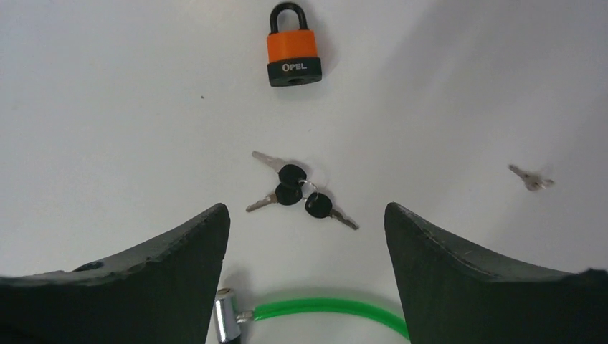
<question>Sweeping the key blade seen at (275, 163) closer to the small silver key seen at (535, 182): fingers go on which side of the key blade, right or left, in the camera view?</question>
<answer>left</answer>
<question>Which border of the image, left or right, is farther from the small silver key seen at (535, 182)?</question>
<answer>left</answer>
